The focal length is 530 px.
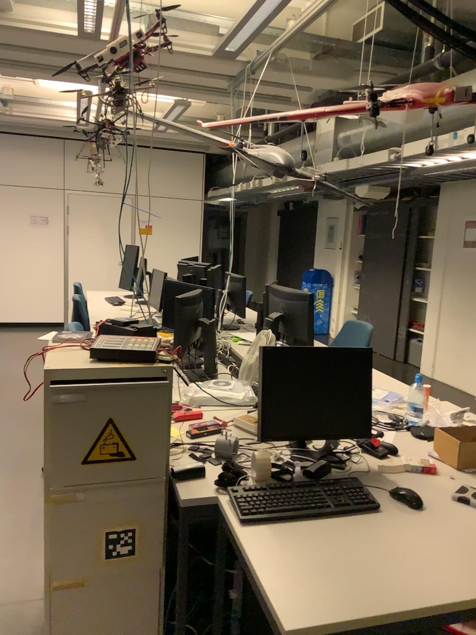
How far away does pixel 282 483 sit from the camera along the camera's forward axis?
1741mm

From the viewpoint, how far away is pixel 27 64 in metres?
4.08

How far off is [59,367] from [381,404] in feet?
5.43

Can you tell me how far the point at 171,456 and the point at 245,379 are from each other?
908 mm

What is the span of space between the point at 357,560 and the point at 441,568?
215mm

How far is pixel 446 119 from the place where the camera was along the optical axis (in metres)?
3.31

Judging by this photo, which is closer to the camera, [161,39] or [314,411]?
[314,411]

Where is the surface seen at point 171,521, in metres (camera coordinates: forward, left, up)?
(1.92, 0.24, -0.77)

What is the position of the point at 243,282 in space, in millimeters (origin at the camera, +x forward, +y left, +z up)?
(4723, -53, 249)

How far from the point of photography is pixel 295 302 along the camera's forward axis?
3.16 m

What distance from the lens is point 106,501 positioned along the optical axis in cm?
173

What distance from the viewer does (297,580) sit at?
1.27 meters

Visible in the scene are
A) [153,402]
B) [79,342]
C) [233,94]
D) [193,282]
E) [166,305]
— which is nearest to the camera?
[153,402]

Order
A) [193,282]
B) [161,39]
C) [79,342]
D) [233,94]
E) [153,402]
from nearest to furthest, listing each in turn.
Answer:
[153,402] < [79,342] < [161,39] < [193,282] < [233,94]

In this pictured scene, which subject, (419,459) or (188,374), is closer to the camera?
(419,459)

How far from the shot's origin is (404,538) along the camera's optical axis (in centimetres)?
148

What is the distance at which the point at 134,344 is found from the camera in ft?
6.11

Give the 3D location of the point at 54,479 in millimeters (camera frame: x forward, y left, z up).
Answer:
(1695, 587, -541)

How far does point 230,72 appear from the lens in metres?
4.05

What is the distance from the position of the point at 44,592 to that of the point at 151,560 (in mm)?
369

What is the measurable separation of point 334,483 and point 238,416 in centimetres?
68

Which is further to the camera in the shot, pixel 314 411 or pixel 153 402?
pixel 314 411

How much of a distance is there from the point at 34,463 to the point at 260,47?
3.21 metres
